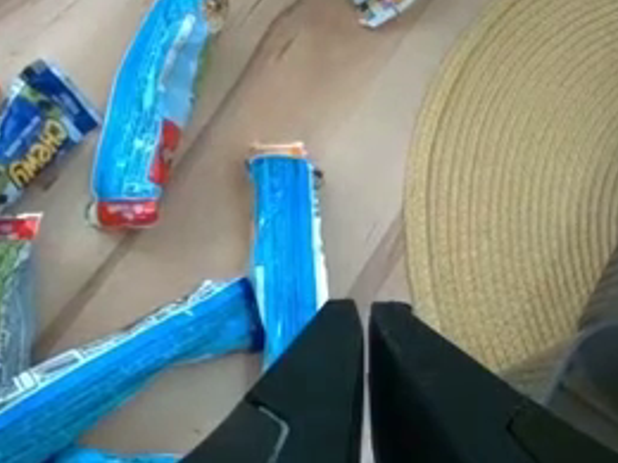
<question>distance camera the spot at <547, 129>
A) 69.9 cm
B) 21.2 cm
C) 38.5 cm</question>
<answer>C</answer>
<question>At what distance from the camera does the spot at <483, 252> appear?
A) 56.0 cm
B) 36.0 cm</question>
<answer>B</answer>
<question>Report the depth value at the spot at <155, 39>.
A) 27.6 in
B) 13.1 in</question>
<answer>B</answer>
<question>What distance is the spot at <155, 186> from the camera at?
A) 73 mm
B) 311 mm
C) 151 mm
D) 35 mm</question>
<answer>B</answer>
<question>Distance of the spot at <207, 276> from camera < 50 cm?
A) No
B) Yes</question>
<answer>B</answer>
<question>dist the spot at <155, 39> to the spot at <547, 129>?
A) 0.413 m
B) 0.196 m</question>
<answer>B</answer>
